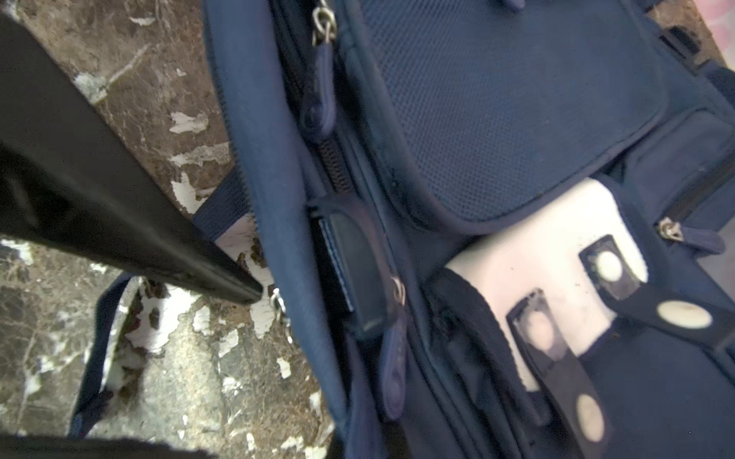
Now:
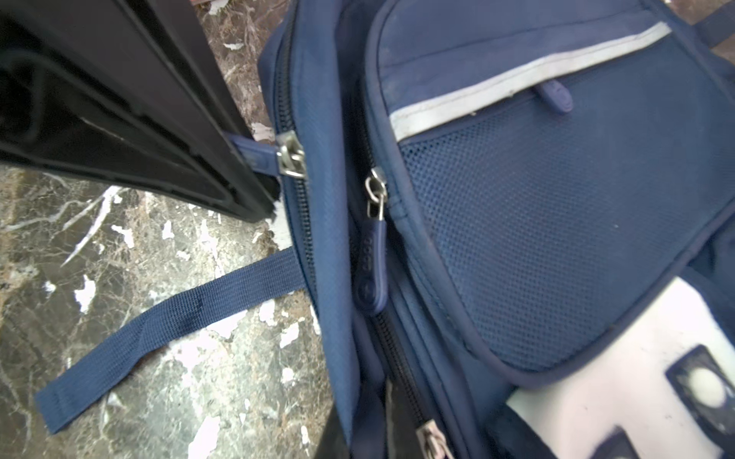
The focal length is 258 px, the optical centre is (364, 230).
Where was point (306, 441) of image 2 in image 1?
[252, 447]
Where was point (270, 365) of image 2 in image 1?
[208, 376]
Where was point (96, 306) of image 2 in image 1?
out of view
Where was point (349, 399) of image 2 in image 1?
moved
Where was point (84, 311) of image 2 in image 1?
out of view
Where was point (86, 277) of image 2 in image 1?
out of view
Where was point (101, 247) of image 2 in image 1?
out of view
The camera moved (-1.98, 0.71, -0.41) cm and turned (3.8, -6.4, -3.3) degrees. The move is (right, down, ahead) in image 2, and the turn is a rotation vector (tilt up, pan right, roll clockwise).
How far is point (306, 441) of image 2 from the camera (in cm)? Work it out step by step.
Match in image 1: (252, 447)
Lens distortion: small, but non-square pixels can throw off triangulation
Depth by eye: about 14.4 cm
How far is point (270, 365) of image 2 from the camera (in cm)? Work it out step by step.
Match in image 1: (208, 376)
Lens distortion: small, but non-square pixels can throw off triangulation
Depth by eye: about 15.3 cm
